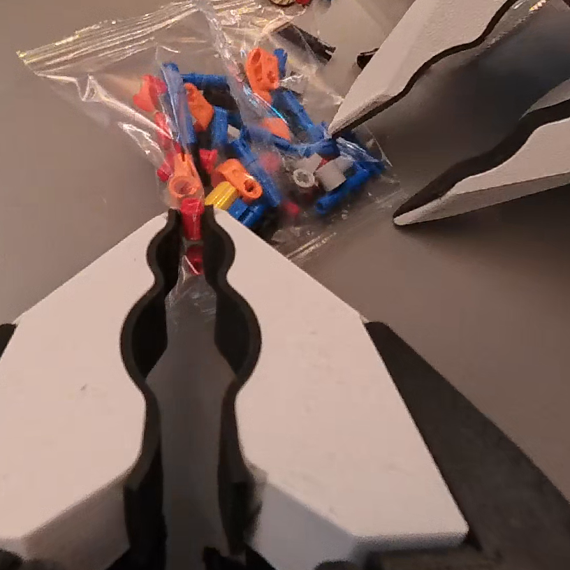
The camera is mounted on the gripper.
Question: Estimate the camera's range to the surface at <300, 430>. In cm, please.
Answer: 7.7 cm

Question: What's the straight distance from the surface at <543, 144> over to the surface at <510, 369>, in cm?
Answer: 7.6 cm

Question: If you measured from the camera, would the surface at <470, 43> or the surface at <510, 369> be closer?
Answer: The surface at <470, 43>

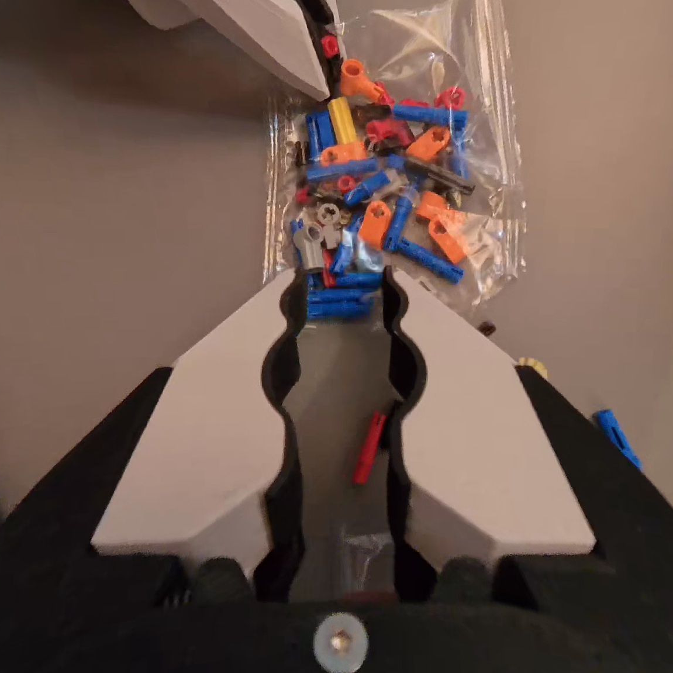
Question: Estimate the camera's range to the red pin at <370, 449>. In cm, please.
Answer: 15.4 cm

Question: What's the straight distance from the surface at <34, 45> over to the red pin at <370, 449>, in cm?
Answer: 21.7 cm

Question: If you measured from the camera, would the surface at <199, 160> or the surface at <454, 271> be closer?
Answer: The surface at <454, 271>

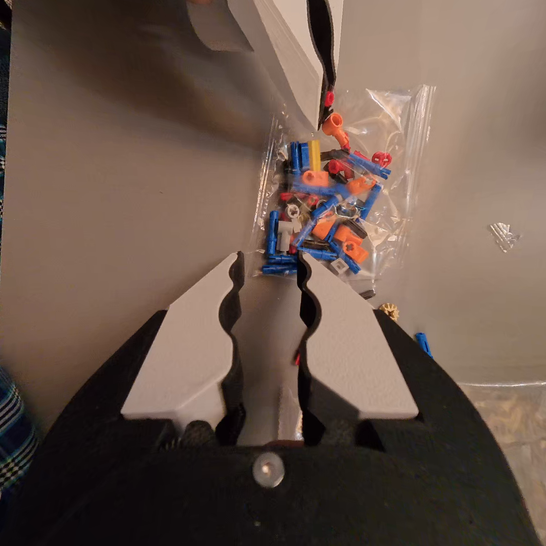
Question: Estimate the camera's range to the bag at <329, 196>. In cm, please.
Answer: 15.5 cm

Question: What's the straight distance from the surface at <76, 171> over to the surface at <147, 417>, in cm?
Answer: 14.4 cm

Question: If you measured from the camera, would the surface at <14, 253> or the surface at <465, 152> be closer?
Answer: The surface at <14, 253>

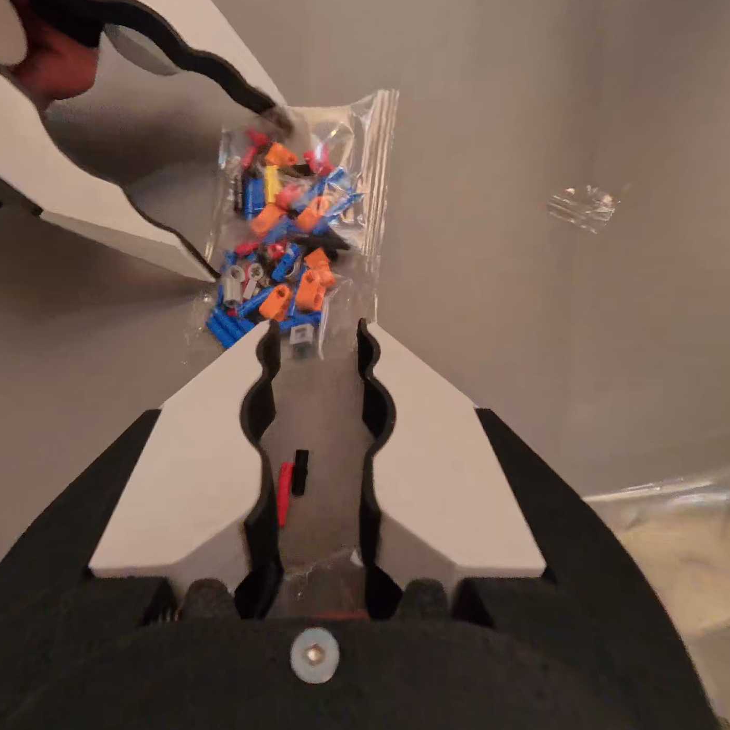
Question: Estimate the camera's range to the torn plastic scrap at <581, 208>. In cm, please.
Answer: 16.1 cm

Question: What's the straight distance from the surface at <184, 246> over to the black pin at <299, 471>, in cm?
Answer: 9.7 cm

